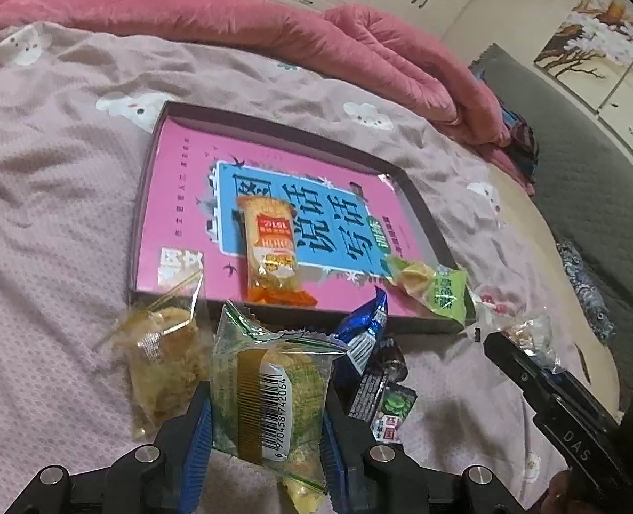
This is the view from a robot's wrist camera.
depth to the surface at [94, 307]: 0.144 metres
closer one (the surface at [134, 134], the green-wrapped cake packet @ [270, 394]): the green-wrapped cake packet @ [270, 394]
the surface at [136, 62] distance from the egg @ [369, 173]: not in the image
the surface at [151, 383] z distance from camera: 0.127 metres
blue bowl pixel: no blue bowl in this image
